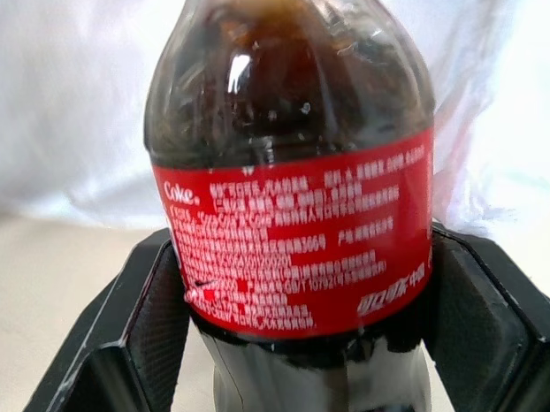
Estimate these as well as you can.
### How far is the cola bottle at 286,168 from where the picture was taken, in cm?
5.3 cm

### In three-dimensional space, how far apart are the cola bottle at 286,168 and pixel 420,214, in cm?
2.8 cm

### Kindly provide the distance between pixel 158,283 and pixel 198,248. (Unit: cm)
1.3 cm

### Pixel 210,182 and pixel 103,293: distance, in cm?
2.9 cm

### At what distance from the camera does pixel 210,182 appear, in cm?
5.7 cm

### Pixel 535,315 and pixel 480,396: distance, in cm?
1.8 cm

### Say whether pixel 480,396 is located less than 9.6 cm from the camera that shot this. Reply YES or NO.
YES

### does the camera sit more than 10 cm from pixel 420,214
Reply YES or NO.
NO

